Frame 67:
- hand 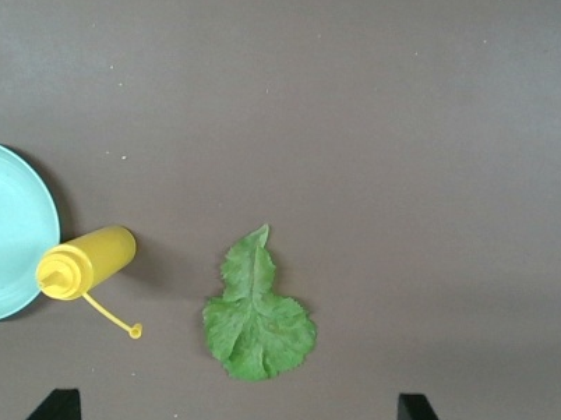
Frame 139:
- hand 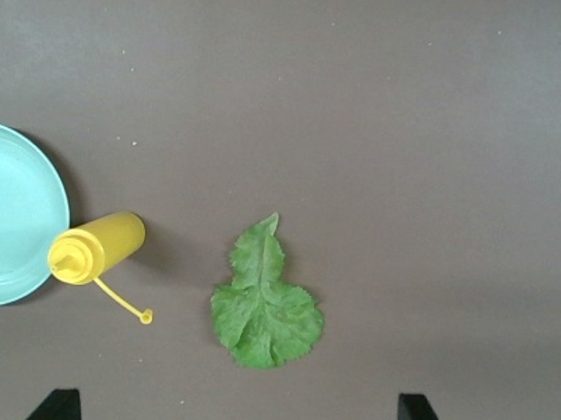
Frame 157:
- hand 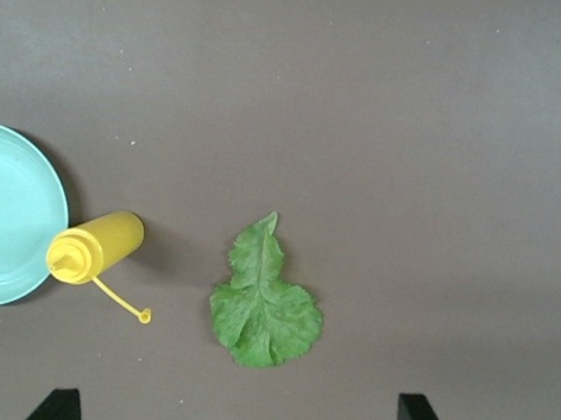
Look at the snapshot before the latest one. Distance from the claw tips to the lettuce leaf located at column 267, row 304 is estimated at 42.3 cm.
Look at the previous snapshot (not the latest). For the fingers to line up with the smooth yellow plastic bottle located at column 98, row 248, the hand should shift 13.7 cm to the left.
